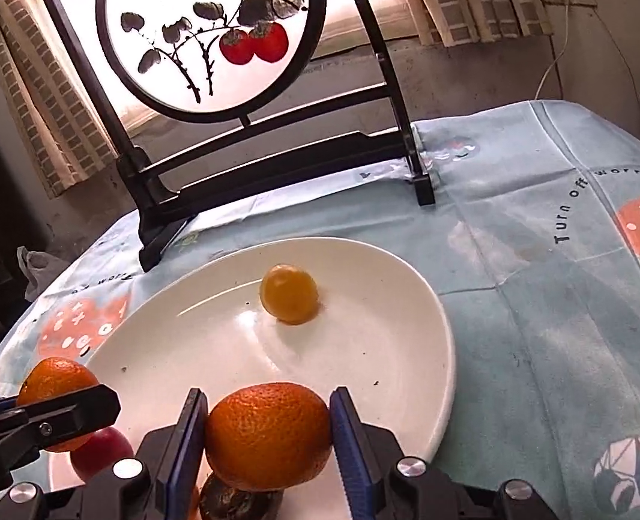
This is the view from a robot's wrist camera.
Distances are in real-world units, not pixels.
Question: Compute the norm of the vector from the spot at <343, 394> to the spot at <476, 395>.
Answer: Roughly 9.2 cm.

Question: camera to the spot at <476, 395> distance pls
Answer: Roughly 16.4 cm.

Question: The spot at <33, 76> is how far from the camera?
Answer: Roughly 83.7 cm.

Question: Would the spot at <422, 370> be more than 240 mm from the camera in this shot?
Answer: No.

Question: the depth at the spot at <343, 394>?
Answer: Roughly 11.2 cm.

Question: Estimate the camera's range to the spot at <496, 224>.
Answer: Roughly 27.1 cm.

